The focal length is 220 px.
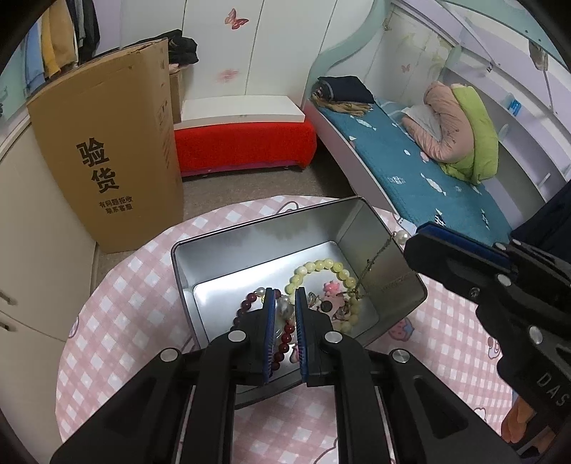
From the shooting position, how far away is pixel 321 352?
7.6 centimetres

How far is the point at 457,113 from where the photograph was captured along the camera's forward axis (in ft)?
2.784

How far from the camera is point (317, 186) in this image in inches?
52.93

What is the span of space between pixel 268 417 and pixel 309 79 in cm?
152.2

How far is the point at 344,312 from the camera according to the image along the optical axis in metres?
0.175

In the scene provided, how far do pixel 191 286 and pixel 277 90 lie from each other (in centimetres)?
140.4

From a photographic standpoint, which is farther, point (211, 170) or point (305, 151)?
point (305, 151)

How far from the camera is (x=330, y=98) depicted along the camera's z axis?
1022mm

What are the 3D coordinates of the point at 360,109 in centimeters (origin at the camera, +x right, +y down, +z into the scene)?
(44.2, -78.1, 110.4)

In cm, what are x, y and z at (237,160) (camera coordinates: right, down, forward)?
(-26.9, -42.9, 113.2)

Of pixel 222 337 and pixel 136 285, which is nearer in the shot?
pixel 222 337

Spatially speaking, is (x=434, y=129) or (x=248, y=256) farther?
(x=434, y=129)

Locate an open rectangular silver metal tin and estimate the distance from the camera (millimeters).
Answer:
[249, 257], 171 millimeters

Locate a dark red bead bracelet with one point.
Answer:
(246,306)

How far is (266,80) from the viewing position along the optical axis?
1.087m

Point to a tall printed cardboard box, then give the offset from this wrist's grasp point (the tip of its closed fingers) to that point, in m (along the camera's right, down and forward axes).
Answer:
(106,153), offset (-0.554, -0.300, 0.340)

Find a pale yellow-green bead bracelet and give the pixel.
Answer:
[321, 268]

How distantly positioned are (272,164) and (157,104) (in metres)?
0.811

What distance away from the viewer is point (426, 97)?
3.433 ft

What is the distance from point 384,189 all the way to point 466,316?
694 millimetres

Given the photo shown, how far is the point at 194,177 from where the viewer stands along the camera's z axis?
119.5 cm
